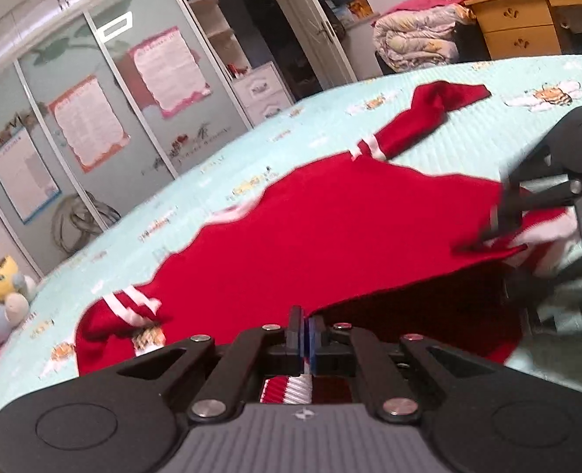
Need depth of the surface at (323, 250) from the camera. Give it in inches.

roughly 14.0 inches

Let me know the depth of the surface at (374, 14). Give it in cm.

roughly 221.5 centimeters

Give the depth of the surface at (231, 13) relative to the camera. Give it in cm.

roughly 304.2 centimeters

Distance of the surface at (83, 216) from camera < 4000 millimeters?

yes

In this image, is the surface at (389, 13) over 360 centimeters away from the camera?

no

